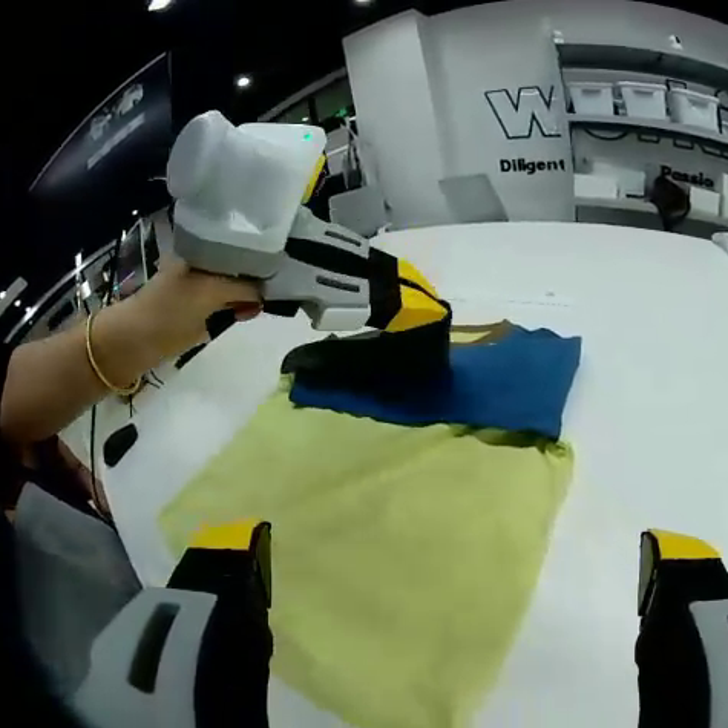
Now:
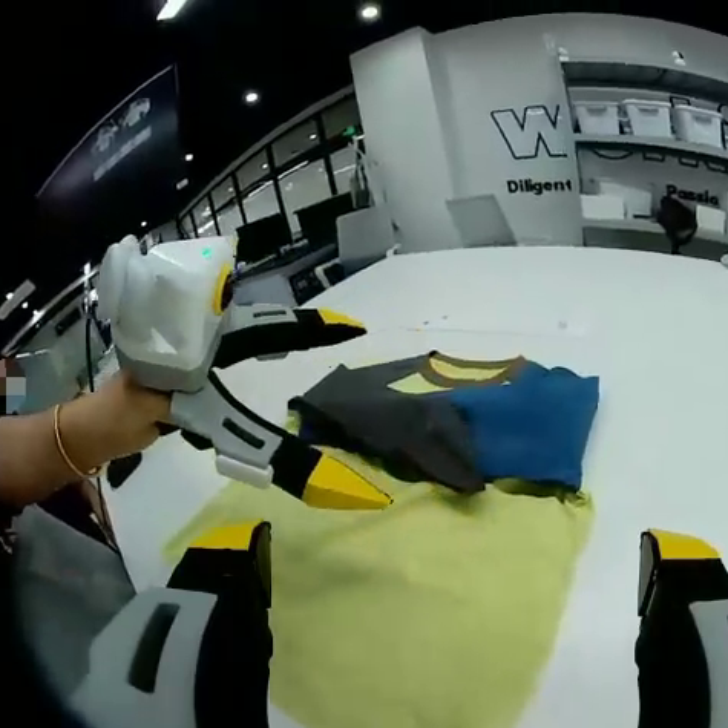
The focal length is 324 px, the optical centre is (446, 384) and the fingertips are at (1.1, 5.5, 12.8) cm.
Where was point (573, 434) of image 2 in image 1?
[554, 389]
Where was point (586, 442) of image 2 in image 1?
[566, 396]
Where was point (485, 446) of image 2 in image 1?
[468, 400]
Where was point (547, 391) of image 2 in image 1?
[530, 351]
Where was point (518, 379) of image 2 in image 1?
[502, 341]
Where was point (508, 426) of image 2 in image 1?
[491, 382]
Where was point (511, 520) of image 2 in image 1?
[492, 468]
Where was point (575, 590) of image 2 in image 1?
[554, 536]
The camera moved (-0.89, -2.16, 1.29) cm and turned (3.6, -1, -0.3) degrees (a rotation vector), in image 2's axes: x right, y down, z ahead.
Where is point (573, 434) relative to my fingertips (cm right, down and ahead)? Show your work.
Same point in image 1: (554, 389)
Lens distortion: too large to triangulate
Depth by eye ≈ 25.7 cm
Right of the camera ≈ 10.7 cm
Down from the camera ≈ 4.3 cm
From the fingertips = (right, down, depth) − fingertips = (10.7, 4.3, 25.7) − (1.1, 5.5, 12.8) = (9.6, -1.2, 12.9) cm
Between the fingers? no
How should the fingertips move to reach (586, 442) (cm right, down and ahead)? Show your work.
Same point in image 1: (566, 396)
Lens distortion: too large to triangulate
Depth by eye ≈ 25.2 cm
Right of the camera ≈ 11.7 cm
Down from the camera ≈ 4.9 cm
From the fingertips = (right, down, depth) − fingertips = (11.7, 4.9, 25.2) − (1.1, 5.5, 12.8) = (10.6, -0.6, 12.4) cm
Between the fingers? no
